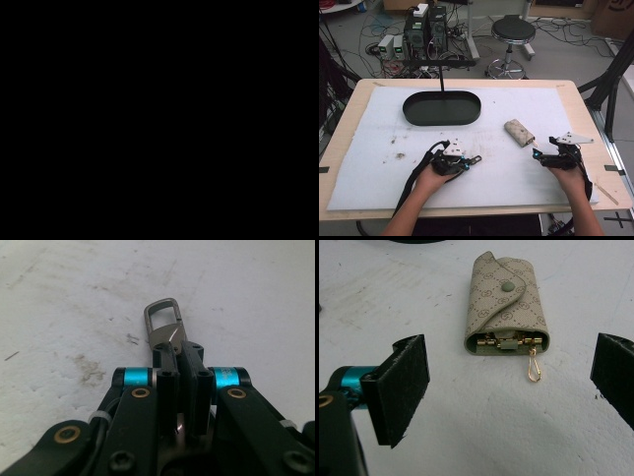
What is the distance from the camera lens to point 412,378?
89 mm

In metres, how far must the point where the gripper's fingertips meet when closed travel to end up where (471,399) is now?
0.042

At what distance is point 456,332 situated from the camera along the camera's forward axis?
182mm

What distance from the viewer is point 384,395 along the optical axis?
7.0 cm

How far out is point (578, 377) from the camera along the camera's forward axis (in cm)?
14.6

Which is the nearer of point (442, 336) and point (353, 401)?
point (353, 401)

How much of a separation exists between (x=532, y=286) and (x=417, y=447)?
0.149 metres

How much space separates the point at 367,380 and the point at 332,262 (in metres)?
0.275

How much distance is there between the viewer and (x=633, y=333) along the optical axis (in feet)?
0.548

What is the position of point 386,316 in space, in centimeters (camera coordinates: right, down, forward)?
(-8.1, -3.7, 20.0)

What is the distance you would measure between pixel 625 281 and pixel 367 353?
257mm

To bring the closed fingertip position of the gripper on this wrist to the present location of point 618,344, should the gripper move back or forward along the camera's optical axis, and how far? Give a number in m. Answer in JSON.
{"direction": "back", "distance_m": 0.028}

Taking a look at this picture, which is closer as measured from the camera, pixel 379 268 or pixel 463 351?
pixel 463 351

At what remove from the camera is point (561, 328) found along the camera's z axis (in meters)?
0.176

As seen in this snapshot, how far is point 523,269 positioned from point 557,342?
7.7 centimetres

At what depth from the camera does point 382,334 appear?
18.6 cm

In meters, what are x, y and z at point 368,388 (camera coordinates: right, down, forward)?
(-0.033, 0.010, 0.068)

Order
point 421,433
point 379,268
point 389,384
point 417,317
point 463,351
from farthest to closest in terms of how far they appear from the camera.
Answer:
point 379,268
point 417,317
point 463,351
point 421,433
point 389,384

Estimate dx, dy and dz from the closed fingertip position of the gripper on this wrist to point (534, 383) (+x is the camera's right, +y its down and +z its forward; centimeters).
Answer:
(2.3, 1.1, 3.5)

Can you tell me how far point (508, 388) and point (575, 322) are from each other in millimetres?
90

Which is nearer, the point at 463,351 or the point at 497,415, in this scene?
the point at 497,415

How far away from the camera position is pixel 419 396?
9.7 cm

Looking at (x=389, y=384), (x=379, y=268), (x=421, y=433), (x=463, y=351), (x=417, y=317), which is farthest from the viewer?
(x=379, y=268)

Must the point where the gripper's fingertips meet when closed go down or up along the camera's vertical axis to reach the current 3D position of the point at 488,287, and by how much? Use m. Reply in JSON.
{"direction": "up", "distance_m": 0.062}

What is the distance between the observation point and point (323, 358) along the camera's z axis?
0.174m

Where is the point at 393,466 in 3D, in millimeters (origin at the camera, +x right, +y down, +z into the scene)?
(-45, 60, 121)

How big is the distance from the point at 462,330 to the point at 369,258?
179 mm
